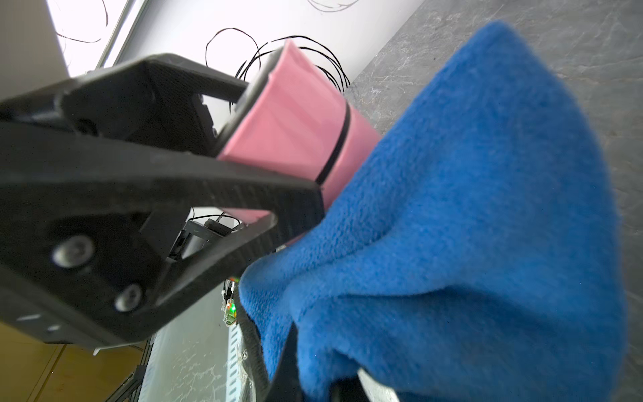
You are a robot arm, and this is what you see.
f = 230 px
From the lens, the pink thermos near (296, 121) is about 6.4 cm away.
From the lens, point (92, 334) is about 6.5 cm away.
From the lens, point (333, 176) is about 7.0 cm away.
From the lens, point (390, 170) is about 6.3 cm away.
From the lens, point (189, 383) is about 42.2 cm away.
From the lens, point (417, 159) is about 6.1 cm away.
